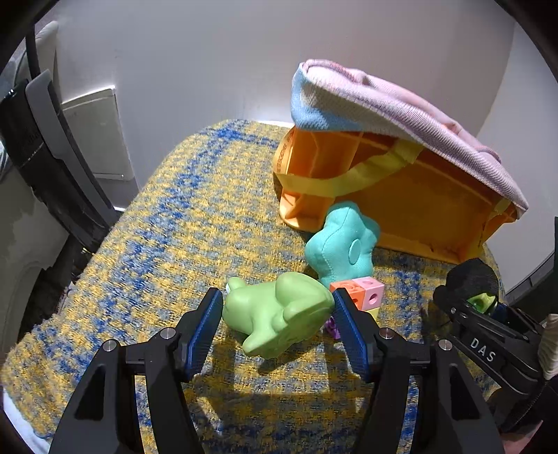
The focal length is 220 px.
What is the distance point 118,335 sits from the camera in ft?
0.386

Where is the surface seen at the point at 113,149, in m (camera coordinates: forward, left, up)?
(0.465, 0.488, 0.263)

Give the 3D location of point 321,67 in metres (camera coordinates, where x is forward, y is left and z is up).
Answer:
(0.137, -0.039, 0.145)

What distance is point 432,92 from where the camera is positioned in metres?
0.277

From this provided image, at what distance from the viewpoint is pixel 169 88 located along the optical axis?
0.346 metres

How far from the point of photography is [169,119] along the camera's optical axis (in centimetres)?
41.1

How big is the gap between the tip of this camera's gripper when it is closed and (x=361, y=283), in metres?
0.067

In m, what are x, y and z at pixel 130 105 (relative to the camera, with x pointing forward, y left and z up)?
(0.370, 0.368, 0.333)

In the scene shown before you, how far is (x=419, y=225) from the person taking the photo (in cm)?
19.7

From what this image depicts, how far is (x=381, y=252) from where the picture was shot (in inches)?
8.25

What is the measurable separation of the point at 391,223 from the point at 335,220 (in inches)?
3.45

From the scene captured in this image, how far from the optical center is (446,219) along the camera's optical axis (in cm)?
17.9

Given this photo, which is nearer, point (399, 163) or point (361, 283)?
point (399, 163)

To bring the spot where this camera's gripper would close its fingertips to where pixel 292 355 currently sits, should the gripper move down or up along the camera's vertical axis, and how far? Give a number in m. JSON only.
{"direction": "down", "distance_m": 0.050}

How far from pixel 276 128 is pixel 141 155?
0.415 metres

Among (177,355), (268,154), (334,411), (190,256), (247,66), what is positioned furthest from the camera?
(247,66)

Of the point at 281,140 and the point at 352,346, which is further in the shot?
the point at 281,140

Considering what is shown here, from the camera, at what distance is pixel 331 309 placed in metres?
0.101

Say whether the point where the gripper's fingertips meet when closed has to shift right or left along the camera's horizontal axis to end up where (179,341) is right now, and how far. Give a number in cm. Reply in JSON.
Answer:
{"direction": "left", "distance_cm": 3.5}

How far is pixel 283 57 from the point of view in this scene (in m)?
0.292

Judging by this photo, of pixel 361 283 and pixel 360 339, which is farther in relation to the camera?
pixel 361 283

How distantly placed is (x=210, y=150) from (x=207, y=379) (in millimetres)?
276

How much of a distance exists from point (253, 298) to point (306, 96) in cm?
12.8

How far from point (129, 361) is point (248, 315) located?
2.34 inches

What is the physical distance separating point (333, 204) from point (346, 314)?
0.355 feet

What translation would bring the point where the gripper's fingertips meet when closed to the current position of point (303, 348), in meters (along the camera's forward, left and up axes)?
(0.013, -0.020, -0.047)

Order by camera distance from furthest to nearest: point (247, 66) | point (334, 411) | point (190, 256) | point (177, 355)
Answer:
1. point (247, 66)
2. point (190, 256)
3. point (334, 411)
4. point (177, 355)
